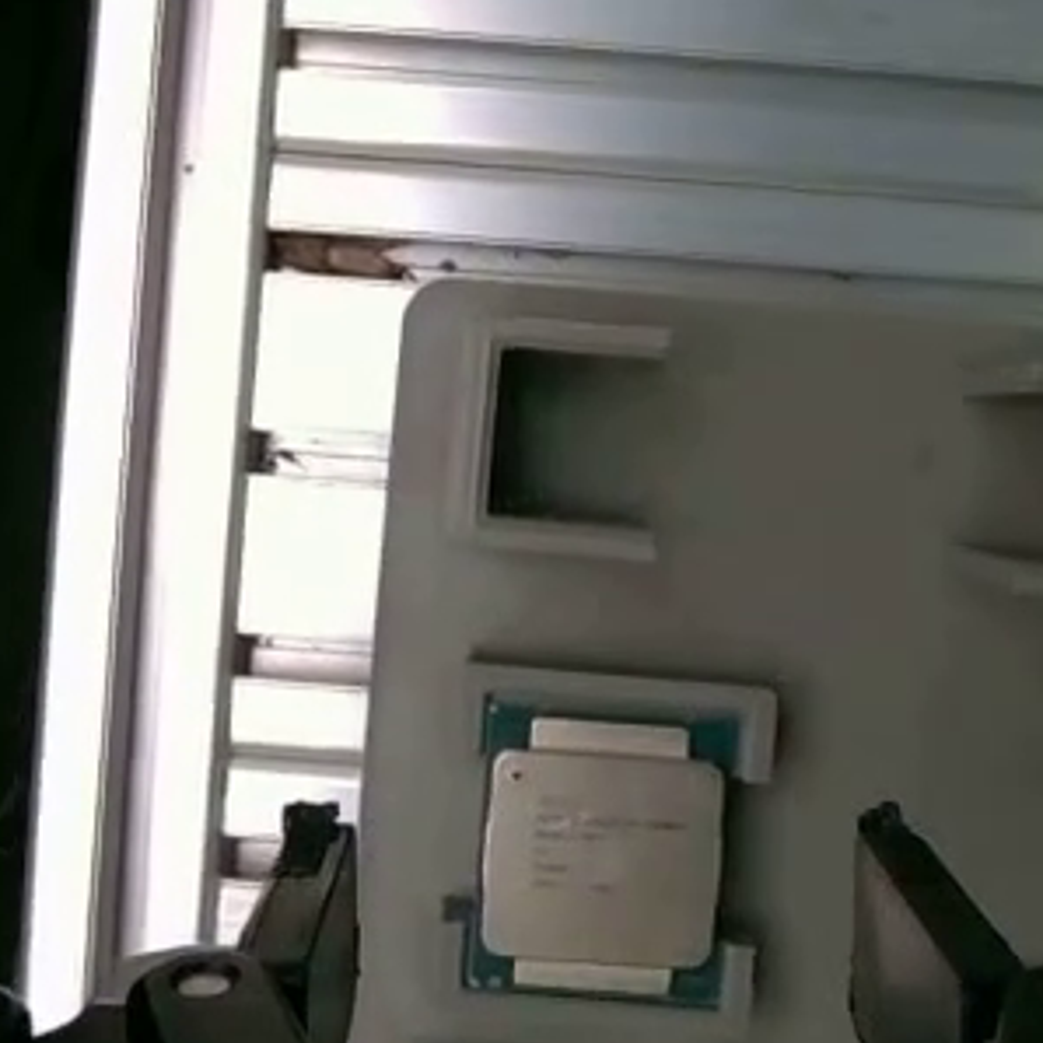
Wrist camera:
Side to side, the width of the small silver-faced square cpu located at <603, 841> is about 4 cm.
Seen from the camera, the small silver-faced square cpu located at <603, 841> lies at a depth of 25 cm.
